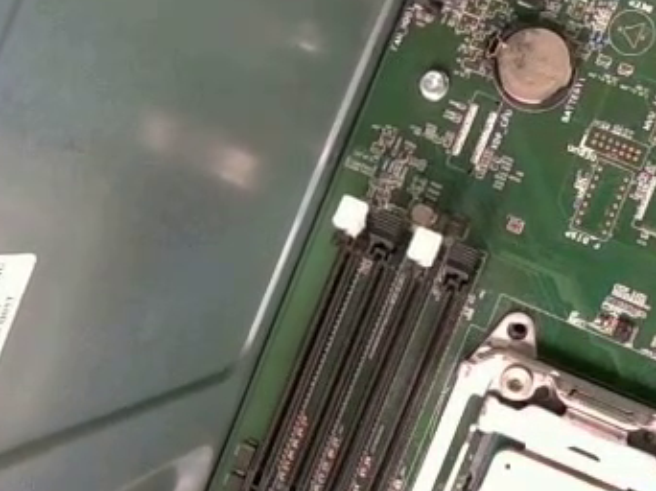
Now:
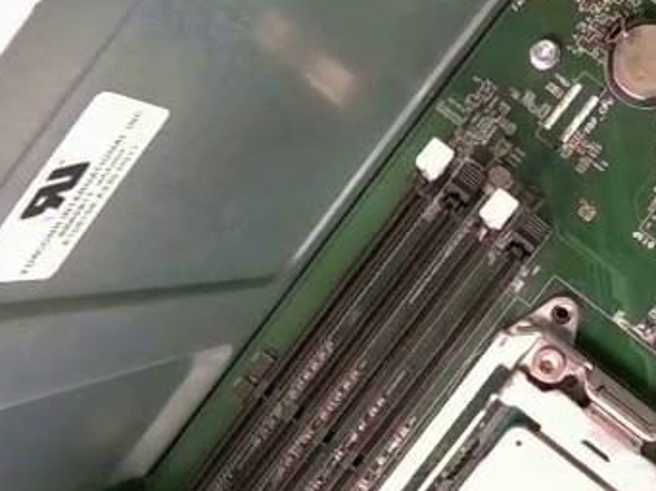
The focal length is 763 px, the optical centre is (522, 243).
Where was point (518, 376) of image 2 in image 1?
[491, 401]
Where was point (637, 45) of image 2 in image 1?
[518, 52]
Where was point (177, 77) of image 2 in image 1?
[39, 217]
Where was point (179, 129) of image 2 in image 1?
[56, 266]
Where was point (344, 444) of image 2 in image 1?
out of view
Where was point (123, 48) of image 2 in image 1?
out of view
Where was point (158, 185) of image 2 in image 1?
[54, 323]
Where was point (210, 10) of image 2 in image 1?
[40, 150]
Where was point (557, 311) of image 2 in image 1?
[513, 328]
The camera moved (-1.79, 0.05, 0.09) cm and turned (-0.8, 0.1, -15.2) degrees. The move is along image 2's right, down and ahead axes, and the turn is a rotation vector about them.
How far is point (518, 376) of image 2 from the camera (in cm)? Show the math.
Match in image 1: (491, 401)
Lens distortion: small
Without the rotation = (491, 401) rotated by (0.8, -0.1, 15.2) degrees = (451, 376)
Shift in x = 451 - 518 = -67 px
Pixels from centre = 451 - 522 = -71 px
Depth = (focal length × move right - pixels from centre × move ahead) / shift = (763 × (-1.79) - (-71) × 0.09) / (-67) = (-1365.77 - (-6.39)) / (-67) = -1359.38 / (-67) = 20.3 cm
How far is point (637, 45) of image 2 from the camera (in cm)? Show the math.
Match in image 1: (518, 52)
Lens distortion: small
Without the rotation = (518, 52) rotated by (0.8, -0.1, 15.2) degrees = (568, 46)
Shift in x = 568 - 637 = -69 px
Pixels from centre = 568 - 522 = 46 px
Depth = (focal length × move right - pixels from centre × move ahead) / shift = (763 × (-1.79) - 46 × 0.09) / (-69) = (-1365.77 - 4.14) / (-69) = -1369.91 / (-69) = 19.9 cm
